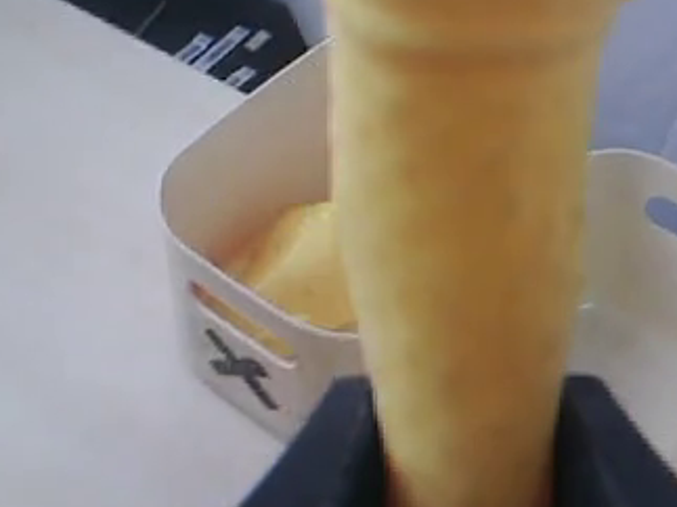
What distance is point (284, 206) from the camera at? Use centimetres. 71.7 cm
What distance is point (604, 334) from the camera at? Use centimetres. 73.0 cm
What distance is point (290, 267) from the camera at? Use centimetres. 65.7 cm
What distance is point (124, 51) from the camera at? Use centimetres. 87.7 cm
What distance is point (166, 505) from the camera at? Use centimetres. 63.7 cm
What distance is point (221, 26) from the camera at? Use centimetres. 119.8 cm
